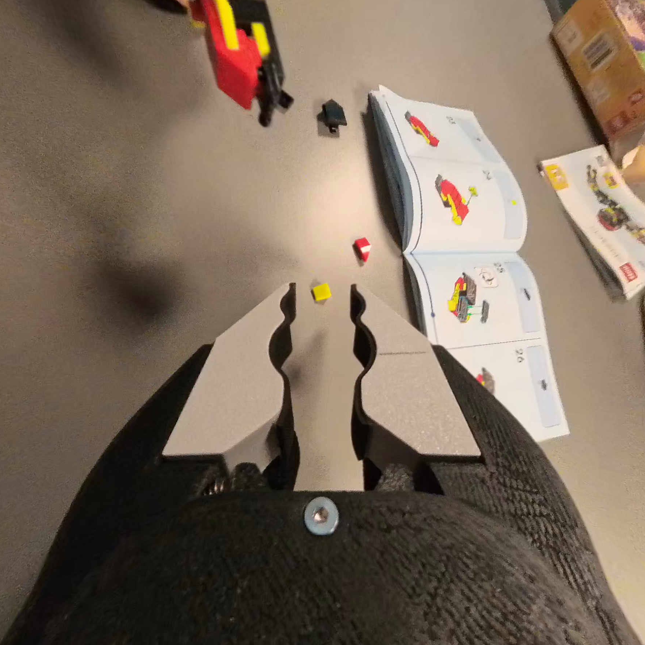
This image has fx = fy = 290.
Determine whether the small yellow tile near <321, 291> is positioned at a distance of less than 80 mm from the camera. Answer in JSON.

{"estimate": false}

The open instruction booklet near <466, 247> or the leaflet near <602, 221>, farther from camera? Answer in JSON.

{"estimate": "leaflet"}

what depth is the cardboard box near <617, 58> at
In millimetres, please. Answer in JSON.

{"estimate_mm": 275}

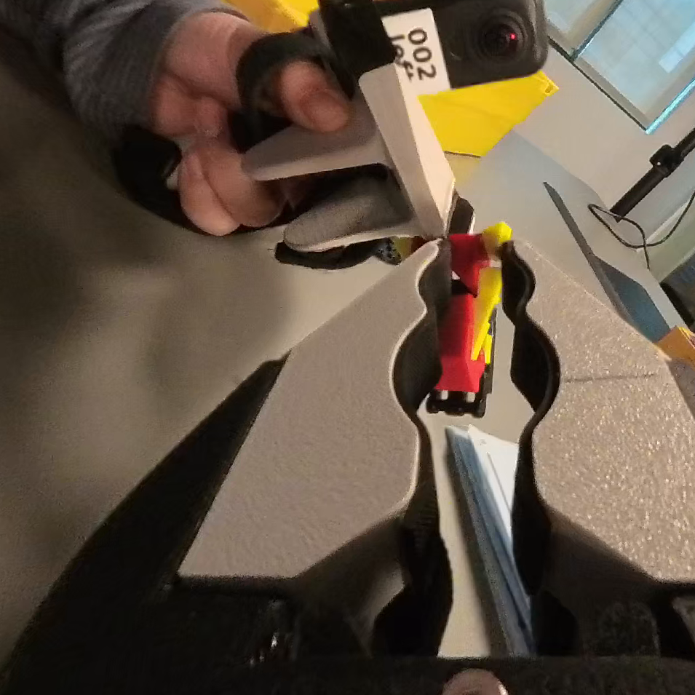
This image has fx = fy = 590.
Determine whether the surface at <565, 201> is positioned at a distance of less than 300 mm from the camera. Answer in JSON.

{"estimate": false}

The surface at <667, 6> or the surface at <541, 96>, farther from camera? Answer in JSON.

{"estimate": "surface at <667, 6>"}

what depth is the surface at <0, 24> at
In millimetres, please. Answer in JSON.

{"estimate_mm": 282}

